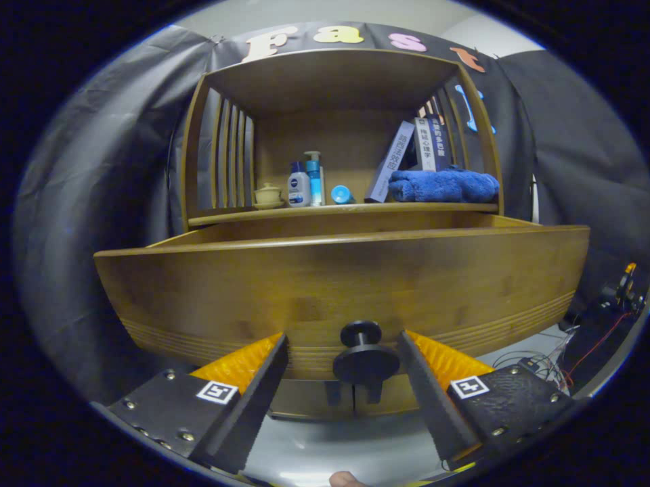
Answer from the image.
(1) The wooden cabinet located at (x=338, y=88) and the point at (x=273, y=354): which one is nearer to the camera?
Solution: The point at (x=273, y=354)
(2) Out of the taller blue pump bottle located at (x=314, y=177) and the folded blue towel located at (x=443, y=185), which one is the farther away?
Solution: The taller blue pump bottle
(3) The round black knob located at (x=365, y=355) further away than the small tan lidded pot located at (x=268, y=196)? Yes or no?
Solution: No
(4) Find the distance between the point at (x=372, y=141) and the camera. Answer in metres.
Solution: 0.610 metres
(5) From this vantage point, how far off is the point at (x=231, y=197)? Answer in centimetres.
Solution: 51.1 centimetres
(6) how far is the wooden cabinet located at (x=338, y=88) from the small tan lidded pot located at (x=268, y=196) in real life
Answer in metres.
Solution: 0.390 metres
